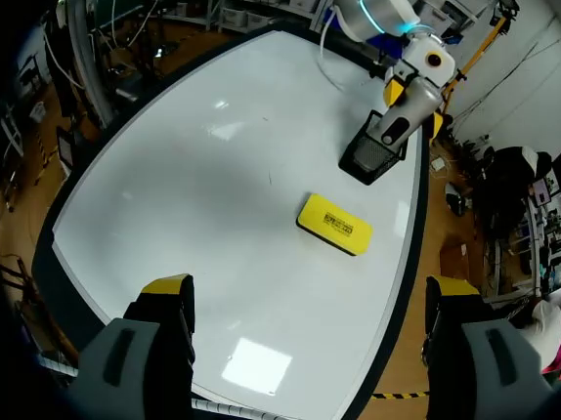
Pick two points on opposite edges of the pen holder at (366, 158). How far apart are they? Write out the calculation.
Physical span: about 7.7 cm
Opposite edges: (354, 137), (394, 164)
Span in pixels = sqrt((394 - 354)^2 + (164 - 137)^2) = 48 px
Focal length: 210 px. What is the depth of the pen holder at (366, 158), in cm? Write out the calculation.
Depth = focal length * physical span / span in pixels = 210 * 7.7 / 48 = 33.7 cm
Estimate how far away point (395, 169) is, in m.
0.413
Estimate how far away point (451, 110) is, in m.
1.987
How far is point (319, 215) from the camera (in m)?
0.286
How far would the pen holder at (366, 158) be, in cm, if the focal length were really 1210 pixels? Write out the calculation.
Depth = focal length * physical span / span in pixels = 1210 * 7.7 / 48 = 194.1 cm
